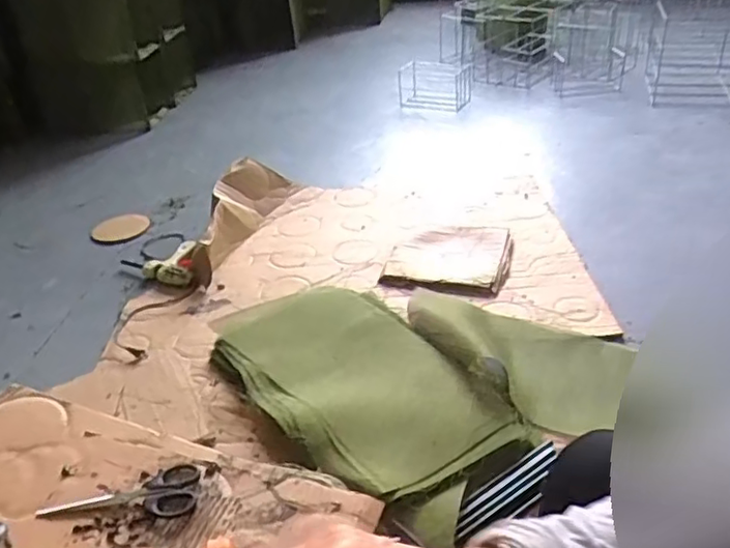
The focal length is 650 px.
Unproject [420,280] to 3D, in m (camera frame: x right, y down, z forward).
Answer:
(0.130, 0.014, 1.498)

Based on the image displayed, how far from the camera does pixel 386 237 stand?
1717 millimetres

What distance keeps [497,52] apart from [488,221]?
135.9cm

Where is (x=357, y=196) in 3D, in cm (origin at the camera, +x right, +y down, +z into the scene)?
(-2.1, -22.8, 191.3)

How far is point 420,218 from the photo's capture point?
1781 mm

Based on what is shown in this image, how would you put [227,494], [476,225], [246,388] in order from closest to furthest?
[227,494] → [246,388] → [476,225]

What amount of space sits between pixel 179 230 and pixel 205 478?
1276 mm

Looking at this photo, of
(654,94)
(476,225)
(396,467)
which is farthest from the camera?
(654,94)

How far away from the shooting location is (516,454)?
3.425 ft

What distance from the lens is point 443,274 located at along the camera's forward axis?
1.505 m

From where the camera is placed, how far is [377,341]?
1.304 meters

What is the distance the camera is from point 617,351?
50.52 inches

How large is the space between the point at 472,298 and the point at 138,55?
171.8cm

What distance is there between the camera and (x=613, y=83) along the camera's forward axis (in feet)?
8.547

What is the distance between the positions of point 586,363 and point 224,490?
0.854 meters

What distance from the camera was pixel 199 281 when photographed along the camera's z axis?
1599 mm

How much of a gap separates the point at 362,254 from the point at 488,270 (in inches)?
13.07

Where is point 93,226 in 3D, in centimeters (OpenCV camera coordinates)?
(-79.1, -13.9, 192.0)

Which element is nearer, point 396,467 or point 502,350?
point 396,467

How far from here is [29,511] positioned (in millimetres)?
644

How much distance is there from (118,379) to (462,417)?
0.700 m

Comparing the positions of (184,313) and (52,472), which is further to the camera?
(184,313)

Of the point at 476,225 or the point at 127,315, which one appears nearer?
the point at 127,315
